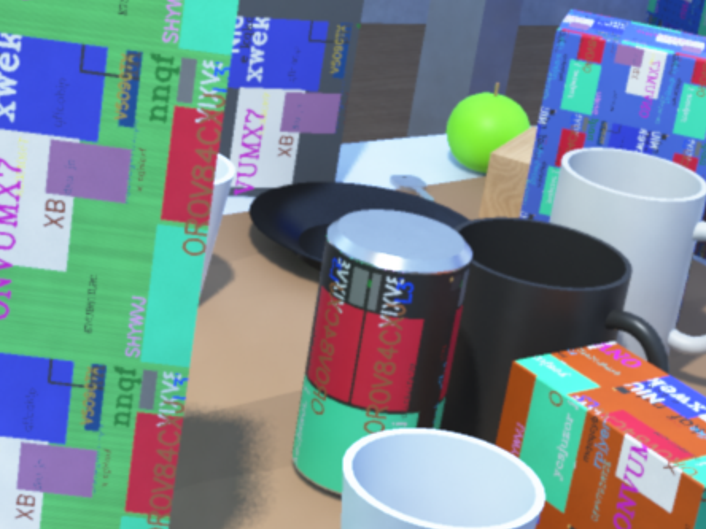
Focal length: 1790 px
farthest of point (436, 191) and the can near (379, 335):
Point (436, 191).
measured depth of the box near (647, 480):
0.750 m.
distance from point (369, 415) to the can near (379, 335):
0.039 m.
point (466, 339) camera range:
0.871 m.
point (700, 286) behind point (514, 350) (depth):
0.284 m.
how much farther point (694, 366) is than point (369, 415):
0.222 m.
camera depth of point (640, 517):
0.756 m.
